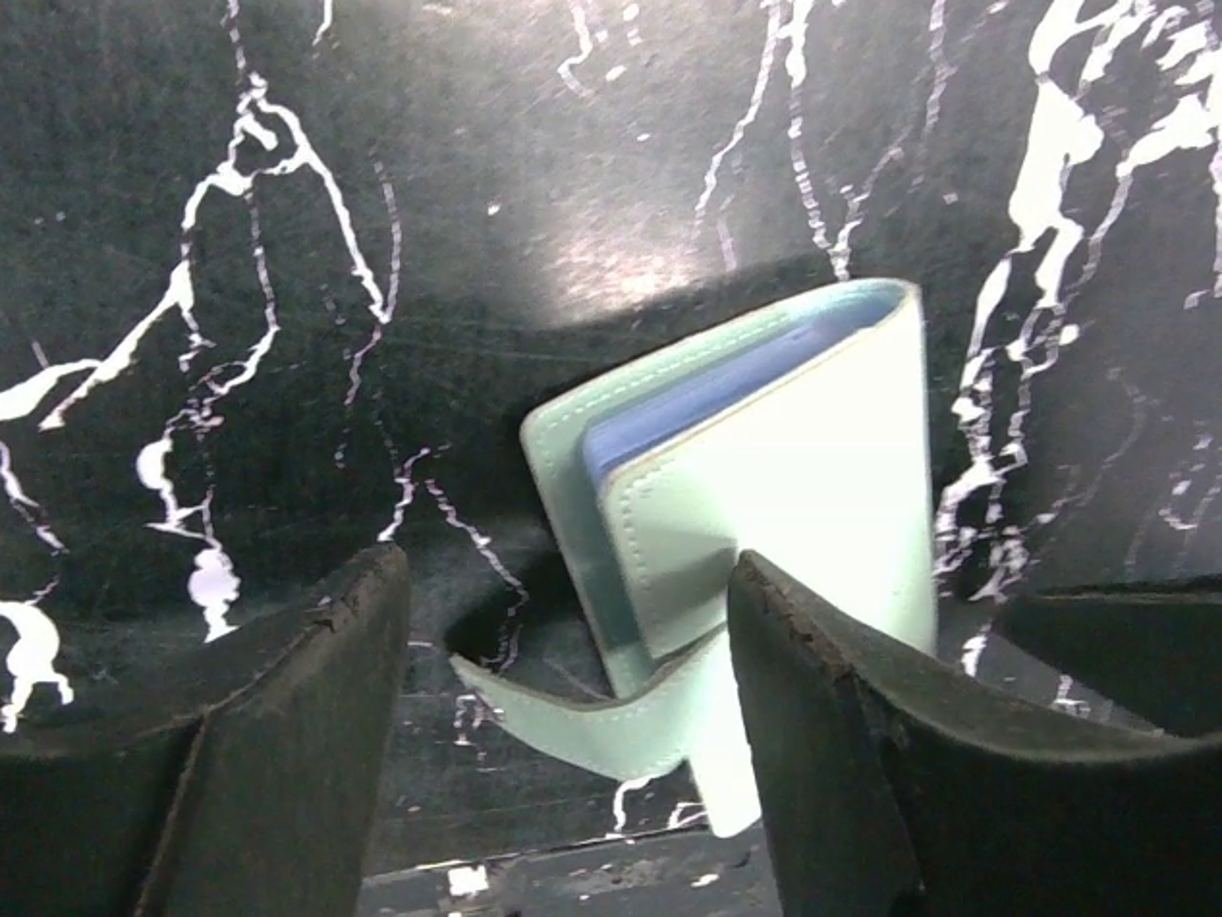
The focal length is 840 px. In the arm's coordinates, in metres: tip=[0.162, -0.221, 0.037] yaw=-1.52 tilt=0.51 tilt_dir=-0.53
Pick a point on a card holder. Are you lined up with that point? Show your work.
Card holder: at (744, 444)
Spot straight below the gripper: (532, 501)
Error right in the image ≈ 0.030 m
Error up in the image ≈ 0.021 m
Image right, in the arm's axes = (cos(yaw), sin(yaw)) = (cos(-1.52), sin(-1.52)) = (0.051, -0.999)
Image up, in the arm's axes = (-sin(yaw), cos(yaw)) = (0.999, 0.051)
Move = error right × image right + error up × image up = 0.030 × (0.051, -0.999) + 0.021 × (0.999, 0.051) = (0.023, -0.029) m
Target = tip + move = (0.162, -0.221) + (0.023, -0.029) = (0.185, -0.250) m
Length of the move = √(0.023² + (-0.029)²) = 0.037 m
Lined up (within 0.02 m)? 0.037 ≥ 0.02, so no
